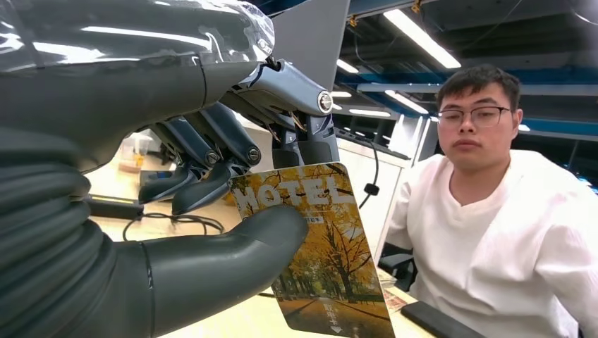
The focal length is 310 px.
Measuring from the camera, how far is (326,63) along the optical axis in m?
0.508

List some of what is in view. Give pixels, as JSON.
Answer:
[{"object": "hotel room key card", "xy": [316, 253]}]

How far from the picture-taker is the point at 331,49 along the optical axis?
1.655 ft
